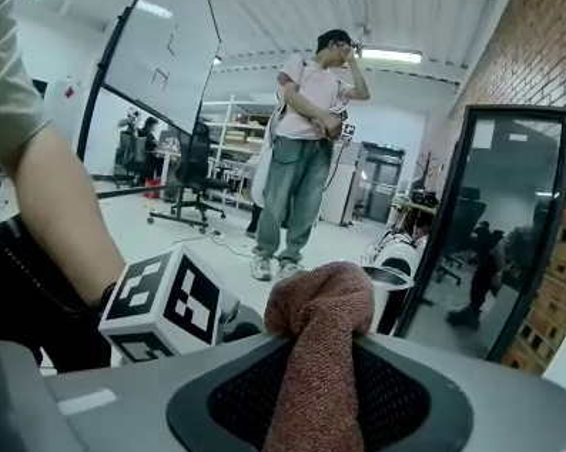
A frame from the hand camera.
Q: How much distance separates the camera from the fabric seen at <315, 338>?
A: 8.7 cm.
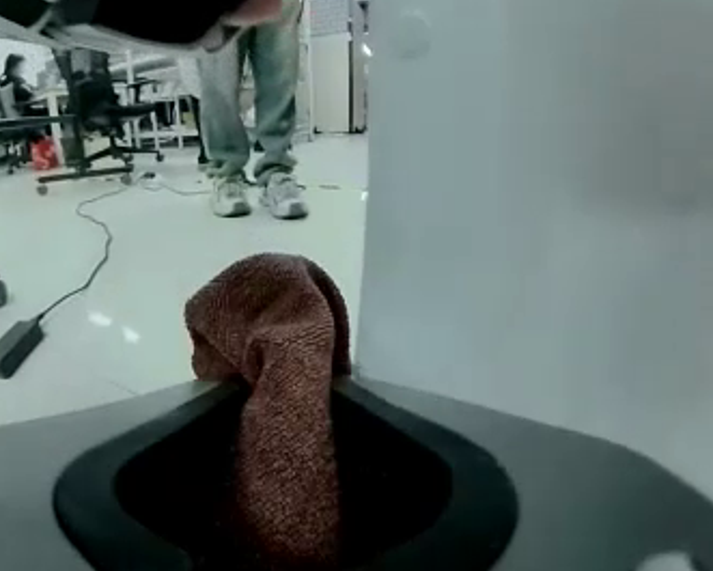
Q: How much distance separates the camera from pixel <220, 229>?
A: 91.1 cm.
